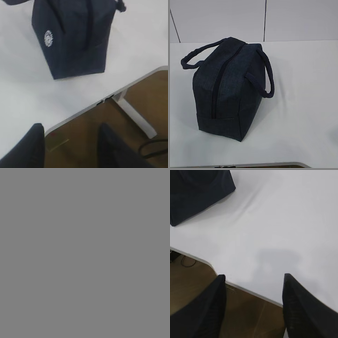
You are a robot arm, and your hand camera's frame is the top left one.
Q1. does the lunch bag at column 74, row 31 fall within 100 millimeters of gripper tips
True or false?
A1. false

